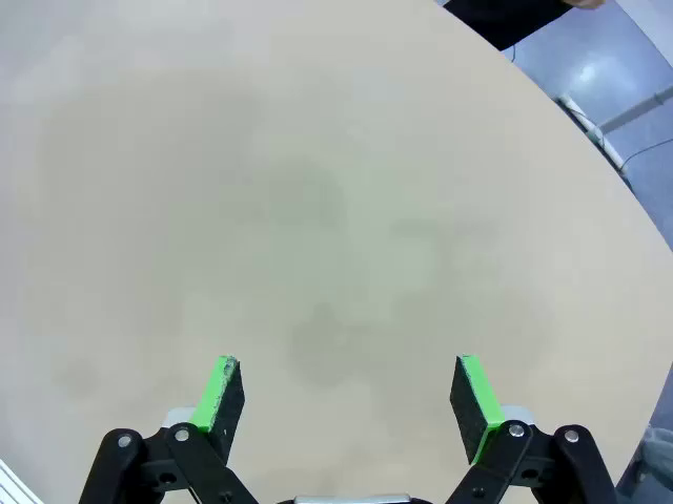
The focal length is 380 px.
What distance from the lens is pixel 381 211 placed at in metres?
0.270

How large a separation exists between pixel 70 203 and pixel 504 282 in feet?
1.110

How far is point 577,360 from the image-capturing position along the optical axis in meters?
0.285

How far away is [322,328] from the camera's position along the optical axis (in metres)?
0.253

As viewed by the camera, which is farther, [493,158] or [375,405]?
[493,158]

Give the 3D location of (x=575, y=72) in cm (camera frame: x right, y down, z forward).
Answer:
(118.8, -92.9, 147.5)

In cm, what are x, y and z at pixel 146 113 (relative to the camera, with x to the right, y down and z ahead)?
(-14.5, -11.0, 24.9)

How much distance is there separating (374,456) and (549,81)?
70.66 inches

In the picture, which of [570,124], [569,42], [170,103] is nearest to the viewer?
[170,103]

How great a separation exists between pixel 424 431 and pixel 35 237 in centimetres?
32.8

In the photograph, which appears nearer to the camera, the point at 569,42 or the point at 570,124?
the point at 570,124

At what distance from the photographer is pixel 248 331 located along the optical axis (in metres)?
0.244

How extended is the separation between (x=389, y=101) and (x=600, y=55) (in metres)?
2.153

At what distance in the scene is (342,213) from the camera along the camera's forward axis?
265 millimetres

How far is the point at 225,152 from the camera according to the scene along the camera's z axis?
25.6 cm

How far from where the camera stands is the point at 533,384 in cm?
27.4

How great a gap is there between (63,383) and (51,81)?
25.3cm

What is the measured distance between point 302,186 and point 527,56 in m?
1.709

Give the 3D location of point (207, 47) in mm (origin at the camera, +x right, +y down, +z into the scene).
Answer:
(-106, -172, 264)

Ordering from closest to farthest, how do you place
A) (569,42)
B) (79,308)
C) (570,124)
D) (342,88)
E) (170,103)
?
(79,308)
(170,103)
(342,88)
(570,124)
(569,42)

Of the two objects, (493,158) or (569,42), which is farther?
(569,42)

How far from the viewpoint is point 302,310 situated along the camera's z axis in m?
0.252

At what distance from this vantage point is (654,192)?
139.7cm
